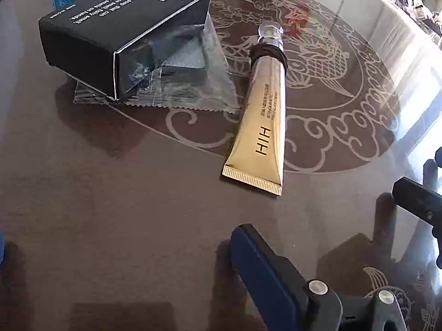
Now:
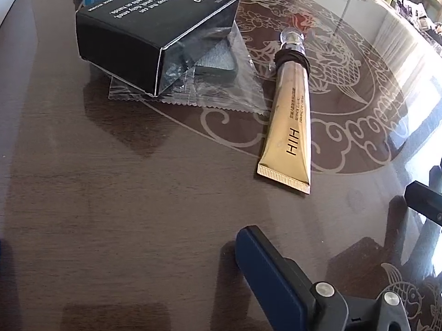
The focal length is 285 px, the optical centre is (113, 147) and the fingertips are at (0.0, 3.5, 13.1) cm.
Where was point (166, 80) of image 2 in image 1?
[131, 82]
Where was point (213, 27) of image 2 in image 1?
[180, 25]
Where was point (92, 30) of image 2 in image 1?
[55, 36]
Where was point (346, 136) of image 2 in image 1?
[327, 132]
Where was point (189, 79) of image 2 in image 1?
[156, 80]
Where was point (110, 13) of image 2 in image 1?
[70, 19]
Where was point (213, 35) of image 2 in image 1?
[183, 33]
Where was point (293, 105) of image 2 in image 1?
[265, 102]
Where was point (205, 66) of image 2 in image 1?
[173, 65]
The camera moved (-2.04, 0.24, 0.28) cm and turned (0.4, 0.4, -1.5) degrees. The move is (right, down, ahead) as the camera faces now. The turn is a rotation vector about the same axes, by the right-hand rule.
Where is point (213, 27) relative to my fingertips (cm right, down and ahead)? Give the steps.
In image 1: (180, 25)
Lens distortion: too large to triangulate
Depth ≈ 15.4 cm
Right of the camera ≈ 6.1 cm
Down from the camera ≈ -7.3 cm
Offset = (right, down, depth) − fingertips = (6.1, -7.3, 15.4) − (0.0, 3.5, 13.1) = (6.1, -10.8, 2.3) cm
Would the fingertips close on that exact spot? no
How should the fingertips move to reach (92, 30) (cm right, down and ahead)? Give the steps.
In image 1: (55, 36)
Lens distortion: too large to triangulate
Depth ≈ 14.1 cm
Right of the camera ≈ -1.2 cm
Down from the camera ≈ -6.2 cm
Offset = (right, down, depth) − fingertips = (-1.2, -6.2, 14.1) − (0.0, 3.5, 13.1) = (-1.2, -9.7, 1.0) cm
Would the fingertips close on that exact spot? no
